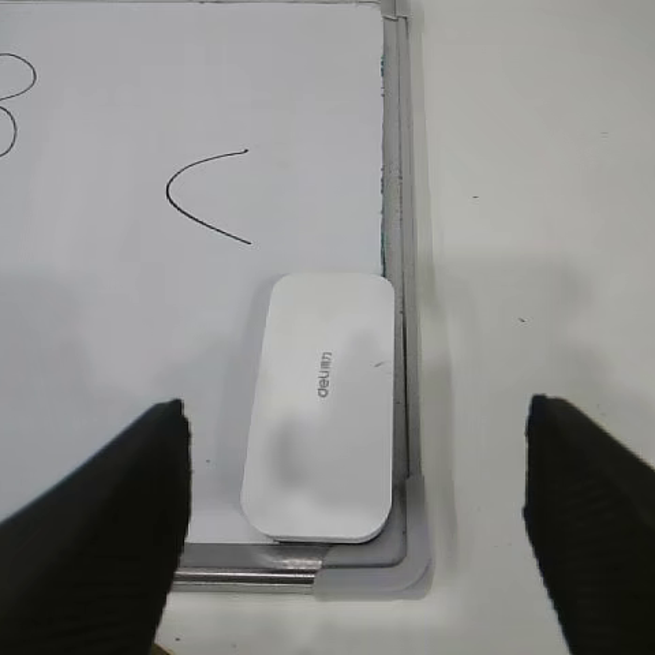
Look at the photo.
**Question:** How much approach distance remains between the fingertips and the eraser at [321, 404]?
A. 149 millimeters B. 86 millimeters
**Answer:** A

**Question:** Tell me the sideways distance I'd have to cover to line up with the eraser at [321, 404]. Use mm.
**Answer:** Left 13 millimeters

